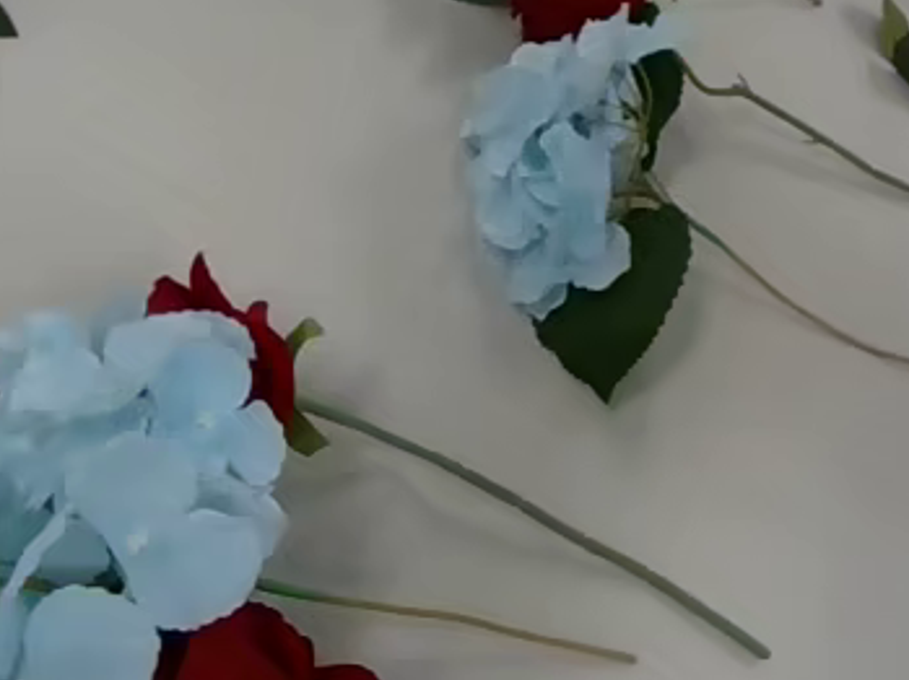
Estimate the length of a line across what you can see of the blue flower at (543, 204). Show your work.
Actual size ~ 14.5 cm
Endpoints: (523, 307), (579, 33)
Apparent size = sqrt((579 - 523)**2 + (307 - 33)**2) = 280 px
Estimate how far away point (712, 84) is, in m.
0.65
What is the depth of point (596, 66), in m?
0.49
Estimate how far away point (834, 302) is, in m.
0.57
